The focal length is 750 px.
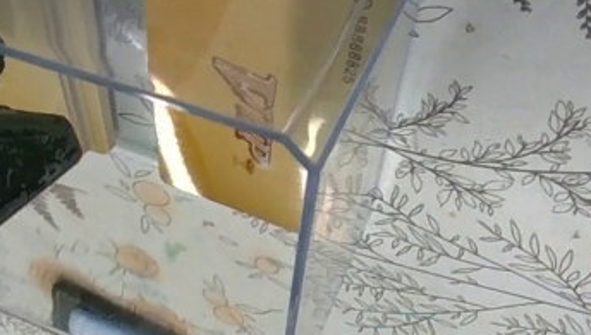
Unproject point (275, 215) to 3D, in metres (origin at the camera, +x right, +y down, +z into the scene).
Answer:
(-0.006, 0.014, 0.215)

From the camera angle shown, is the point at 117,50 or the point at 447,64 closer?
the point at 447,64

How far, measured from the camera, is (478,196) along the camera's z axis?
0.181m

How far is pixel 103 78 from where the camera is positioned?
19.8 cm

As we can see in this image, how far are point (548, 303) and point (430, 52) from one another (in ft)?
0.269

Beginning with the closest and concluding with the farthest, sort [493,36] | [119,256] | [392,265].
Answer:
[493,36] < [392,265] < [119,256]

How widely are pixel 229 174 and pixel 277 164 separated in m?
0.021

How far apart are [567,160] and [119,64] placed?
113 mm

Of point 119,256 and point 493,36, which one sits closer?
point 493,36

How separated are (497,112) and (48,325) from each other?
25.2 centimetres

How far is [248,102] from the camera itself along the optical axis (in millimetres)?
178

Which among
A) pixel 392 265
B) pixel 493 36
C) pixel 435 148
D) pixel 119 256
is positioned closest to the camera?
pixel 493 36

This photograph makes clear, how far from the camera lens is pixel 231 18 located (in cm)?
16.6

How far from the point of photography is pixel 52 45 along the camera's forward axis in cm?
20.0

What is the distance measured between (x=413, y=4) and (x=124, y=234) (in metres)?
0.146

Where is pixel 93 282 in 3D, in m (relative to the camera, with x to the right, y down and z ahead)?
(-0.081, 0.046, 0.294)

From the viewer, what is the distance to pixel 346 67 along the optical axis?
15.8 cm

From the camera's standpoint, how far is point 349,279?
0.225 m

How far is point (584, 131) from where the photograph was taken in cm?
15.8

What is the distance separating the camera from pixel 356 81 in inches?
6.14

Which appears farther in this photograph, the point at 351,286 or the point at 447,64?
the point at 351,286

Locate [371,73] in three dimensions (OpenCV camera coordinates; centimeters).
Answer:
(1.6, -1.9, 15.6)

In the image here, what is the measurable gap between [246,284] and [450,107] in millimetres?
110
